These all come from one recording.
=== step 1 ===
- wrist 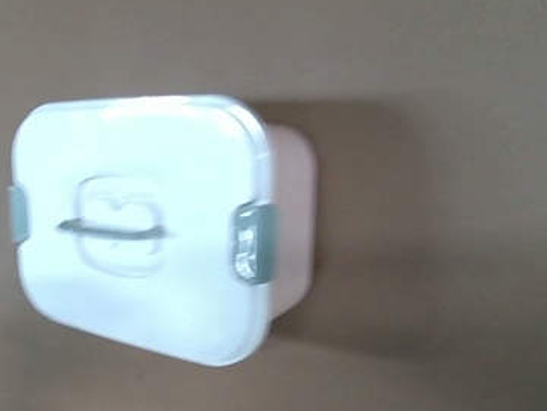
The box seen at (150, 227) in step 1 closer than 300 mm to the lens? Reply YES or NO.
NO.
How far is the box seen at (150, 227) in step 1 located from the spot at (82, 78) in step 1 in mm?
342 mm.
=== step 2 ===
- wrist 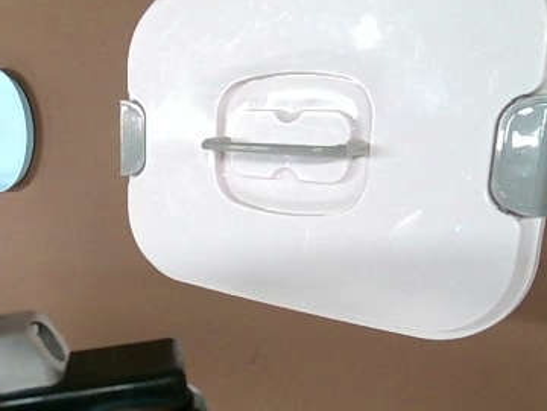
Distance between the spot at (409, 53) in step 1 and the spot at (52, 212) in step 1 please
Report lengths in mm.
388 mm.
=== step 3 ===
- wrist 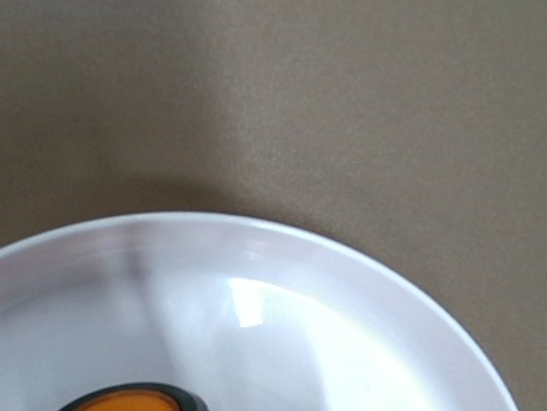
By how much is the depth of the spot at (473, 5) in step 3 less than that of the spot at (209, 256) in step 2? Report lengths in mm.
323 mm.
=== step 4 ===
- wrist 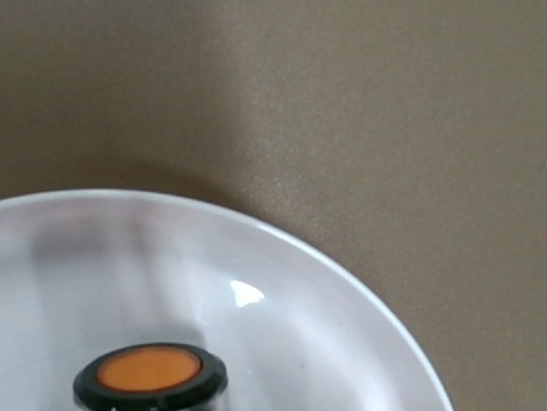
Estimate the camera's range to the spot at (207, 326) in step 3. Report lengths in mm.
137 mm.
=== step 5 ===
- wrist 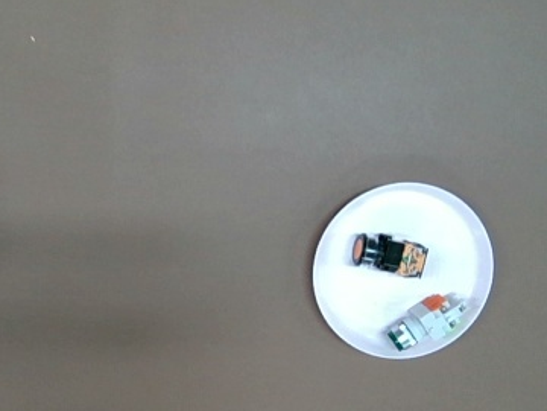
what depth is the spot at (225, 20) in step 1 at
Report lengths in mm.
663 mm.
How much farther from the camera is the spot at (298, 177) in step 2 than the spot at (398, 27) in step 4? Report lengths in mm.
275 mm.
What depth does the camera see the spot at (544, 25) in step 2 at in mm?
341 mm.
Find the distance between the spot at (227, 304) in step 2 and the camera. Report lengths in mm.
668 mm.
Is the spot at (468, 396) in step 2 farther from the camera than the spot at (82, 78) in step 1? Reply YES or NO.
NO.
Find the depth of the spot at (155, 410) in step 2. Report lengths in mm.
108 mm.
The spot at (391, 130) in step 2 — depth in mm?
389 mm.
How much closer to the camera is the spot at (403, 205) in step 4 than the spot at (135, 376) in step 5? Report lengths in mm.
466 mm.
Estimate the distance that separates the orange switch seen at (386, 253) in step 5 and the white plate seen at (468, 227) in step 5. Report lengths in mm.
92 mm.
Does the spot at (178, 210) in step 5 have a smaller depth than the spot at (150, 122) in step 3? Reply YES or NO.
NO.
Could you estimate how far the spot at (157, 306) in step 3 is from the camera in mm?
134 mm.
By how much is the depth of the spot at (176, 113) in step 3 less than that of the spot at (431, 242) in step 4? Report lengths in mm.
22 mm.
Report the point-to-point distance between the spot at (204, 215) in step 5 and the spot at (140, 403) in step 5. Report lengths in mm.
223 mm.
